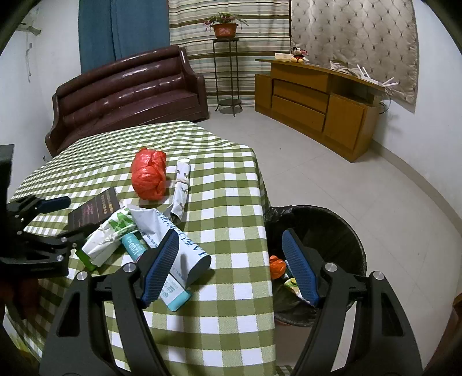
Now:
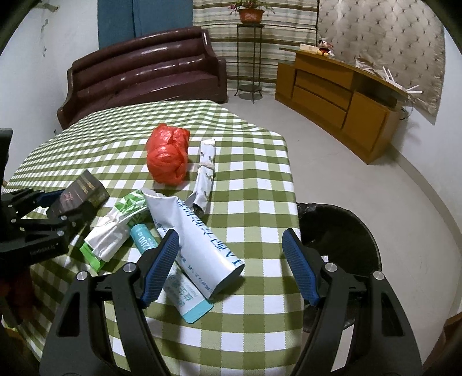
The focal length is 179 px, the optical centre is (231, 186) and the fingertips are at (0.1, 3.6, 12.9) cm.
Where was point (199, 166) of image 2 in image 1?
[175, 182]
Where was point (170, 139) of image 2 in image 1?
[150, 161]
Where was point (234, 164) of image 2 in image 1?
[206, 178]
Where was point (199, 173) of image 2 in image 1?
[176, 188]
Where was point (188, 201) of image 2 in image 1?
[166, 212]
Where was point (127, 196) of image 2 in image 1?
[116, 212]
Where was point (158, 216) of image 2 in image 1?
[142, 226]
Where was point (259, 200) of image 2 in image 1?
[227, 206]
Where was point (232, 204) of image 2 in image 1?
[205, 211]
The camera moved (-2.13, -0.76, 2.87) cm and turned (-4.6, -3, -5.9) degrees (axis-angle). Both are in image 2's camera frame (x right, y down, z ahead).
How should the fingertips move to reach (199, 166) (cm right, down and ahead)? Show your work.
Same point in image 1: (175, 182)
Lens distortion: small
Corrected for the turn = (175, 182) rotated by (4.6, 3, 5.9) degrees = (186, 163)
Parallax in x = 186 - 199 = -13 px
Pixels from centre = 186 - 231 = -45 px
Depth = (focal length * move right - pixels from centre * move ahead) / parallax = (179 * (-2.13) - (-45) * 2.87) / (-13) = (-381.27 - (-129.15)) / (-13) = -252.12 / (-13) = 19.4 cm
Right of the camera ≈ -3.6 cm
Down from the camera ≈ -2.3 cm
Offset = (right, down, depth) - fingertips = (-3.6, -2.3, 19.4) - (0.1, 3.6, 12.9) = (-3.7, -5.9, 6.5) cm
Would the fingertips close on that exact spot? no
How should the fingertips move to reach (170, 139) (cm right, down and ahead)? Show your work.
Same point in image 1: (150, 161)
Lens distortion: small
Corrected for the turn = (150, 161) rotated by (4.6, 3, 5.9) degrees = (164, 139)
Parallax in x = 164 - 170 = -6 px, too small to triangulate
Depth by eye ≈ 17.5 cm
Right of the camera ≈ -6.4 cm
Down from the camera ≈ -5.0 cm
Offset = (right, down, depth) - fingertips = (-6.4, -5.0, 17.5) - (0.1, 3.6, 12.9) = (-6.5, -8.6, 4.6) cm
Would the fingertips close on that exact spot? no
